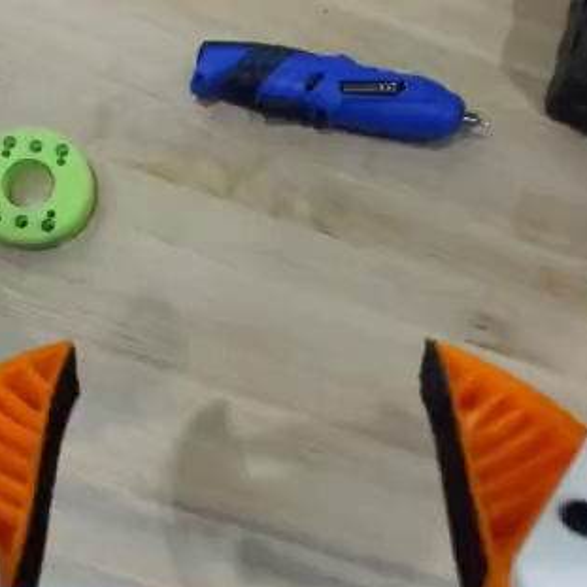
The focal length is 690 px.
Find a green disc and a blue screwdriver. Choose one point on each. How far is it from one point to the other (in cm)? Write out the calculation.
Green disc: pixel (38, 225), depth: about 49.6 cm
Blue screwdriver: pixel (319, 91), depth: about 50.5 cm
Gap in the image plane: about 22.6 cm
Depth gap = 50.5 - 49.6 = 0.9 cm
Straight-line distance = sqrt(gap in the image plane^2 + depth gap^2) = sqrt(22.6^2 + 0.9^2) = 22.6 cm
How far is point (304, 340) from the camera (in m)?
0.519
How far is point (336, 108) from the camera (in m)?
0.509
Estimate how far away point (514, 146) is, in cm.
55.2
